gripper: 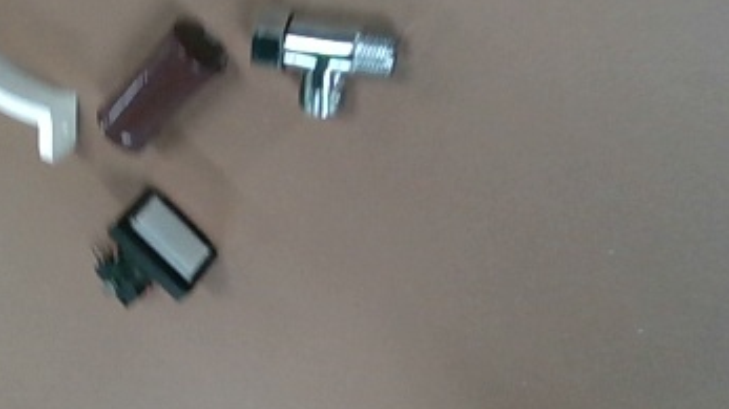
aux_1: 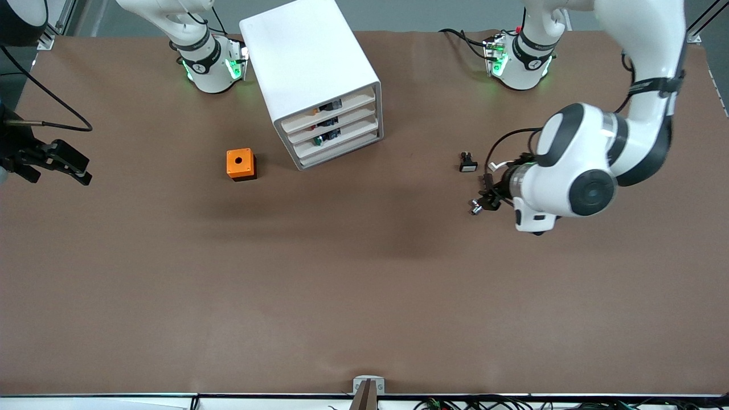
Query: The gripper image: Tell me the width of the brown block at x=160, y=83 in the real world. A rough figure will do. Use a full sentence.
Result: The width across the brown block at x=160, y=83 works out to 1 inch.
